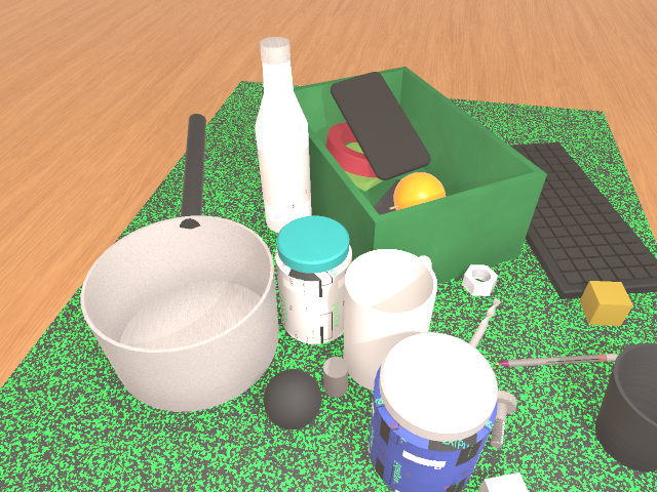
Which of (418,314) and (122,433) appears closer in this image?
(418,314)

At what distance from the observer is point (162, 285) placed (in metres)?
0.554

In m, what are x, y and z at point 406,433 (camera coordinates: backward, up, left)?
(-0.340, -0.127, -0.053)

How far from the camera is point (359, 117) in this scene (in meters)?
0.631

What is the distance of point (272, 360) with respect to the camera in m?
0.497

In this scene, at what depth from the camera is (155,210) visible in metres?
0.676

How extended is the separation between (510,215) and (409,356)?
252 mm

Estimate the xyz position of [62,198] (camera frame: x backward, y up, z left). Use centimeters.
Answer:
(-219.6, 20.9, 116.9)

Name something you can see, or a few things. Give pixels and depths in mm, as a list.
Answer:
- bolt [503,410]: 437 mm
- mug [386,292]: 486 mm
- ball [292,399]: 413 mm

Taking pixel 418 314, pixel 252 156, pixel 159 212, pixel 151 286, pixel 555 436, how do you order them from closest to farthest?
1. pixel 418 314
2. pixel 555 436
3. pixel 151 286
4. pixel 159 212
5. pixel 252 156

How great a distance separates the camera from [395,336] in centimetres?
41.2

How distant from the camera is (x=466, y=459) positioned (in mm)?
351

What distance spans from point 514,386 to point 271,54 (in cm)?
39.9

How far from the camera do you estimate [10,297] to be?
1.767 metres

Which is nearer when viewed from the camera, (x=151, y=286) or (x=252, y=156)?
(x=151, y=286)

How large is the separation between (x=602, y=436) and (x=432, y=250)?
0.224 meters

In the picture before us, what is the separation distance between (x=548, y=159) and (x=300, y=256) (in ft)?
1.551

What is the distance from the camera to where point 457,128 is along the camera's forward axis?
2.080ft
